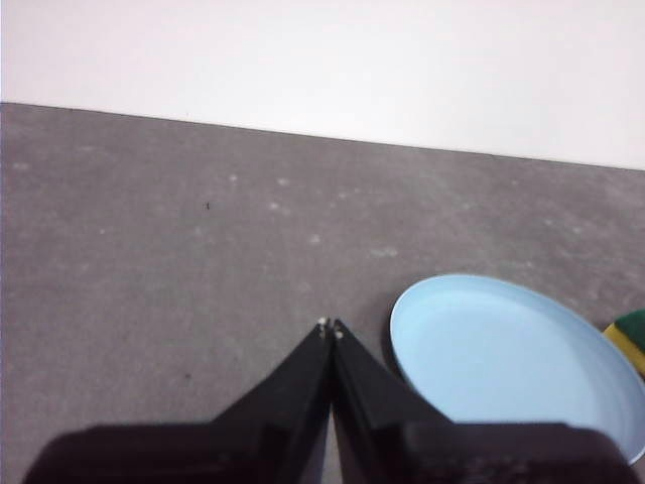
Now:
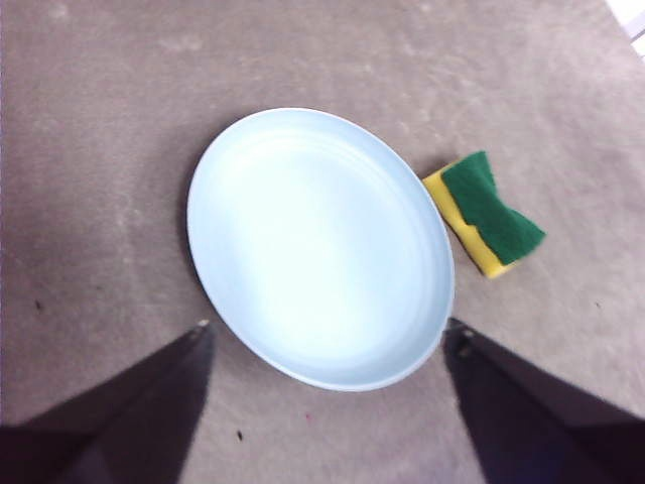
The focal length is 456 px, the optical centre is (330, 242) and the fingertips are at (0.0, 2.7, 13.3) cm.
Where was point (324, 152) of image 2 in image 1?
[497, 309]
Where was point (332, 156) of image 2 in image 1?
[504, 311]
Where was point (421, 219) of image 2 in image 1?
[600, 355]
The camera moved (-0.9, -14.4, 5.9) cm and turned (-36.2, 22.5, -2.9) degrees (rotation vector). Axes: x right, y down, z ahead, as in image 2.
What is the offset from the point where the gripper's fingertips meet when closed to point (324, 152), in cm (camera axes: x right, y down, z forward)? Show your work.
Same point in image 1: (497, 309)
Lens distortion: small
With the camera's turn undone = (497, 309) rotated by (36.2, -22.5, 2.9) degrees = (317, 7)
Shift in y = 7 − 152 = -145 px
Pixels from centre = 7 − 242 = -235 px
Depth = (focal length × move down − pixels from centre × move ahead) ÷ shift = (456 × (-14.4) − (-235) × 5.9) ÷ (-145) = (-6566.4 − (-1386.5)) ÷ (-145) = -5179.9 ÷ (-145) = 35.7 cm
Right of the camera = (x − centre x) × depth ÷ focal length = (324 − 330) × 35.7 ÷ 456 = -0.5 cm
Down from the camera = (y − centre y) × depth ÷ focal length = (152 − 242) × 35.7 ÷ 456 = -7.0 cm
From the fingertips = (right, down, depth) − fingertips = (-0.5, -7.0, 35.7) − (0.0, 2.7, 13.3) = (-0.5, -9.7, 22.4) cm
Between the fingers? no
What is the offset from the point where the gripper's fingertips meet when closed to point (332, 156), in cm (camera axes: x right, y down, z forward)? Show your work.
Same point in image 1: (504, 311)
Lens distortion: small
With the camera's turn undone = (504, 311) rotated by (36.2, -22.5, 2.9) degrees = (323, 10)
Shift in y = 10 − 156 = -146 px
Pixels from centre = 10 − 242 = -232 px
Depth = (focal length × move down − pixels from centre × move ahead) ÷ shift = (456 × (-14.4) − (-232) × 5.9) ÷ (-146) = (-6566.4 − (-1368.8)) ÷ (-146) = -5197.6 ÷ (-146) = 35.6 cm
Right of the camera = (x − centre x) × depth ÷ focal length = (332 − 330) × 35.6 ÷ 456 = 0.2 cm
Down from the camera = (y − centre y) × depth ÷ focal length = (156 − 242) × 35.6 ÷ 456 = -6.7 cm
From the fingertips = (right, down, depth) − fingertips = (0.2, -6.7, 35.6) − (0.0, 2.7, 13.3) = (0.2, -9.4, 22.3) cm
Between the fingers? no
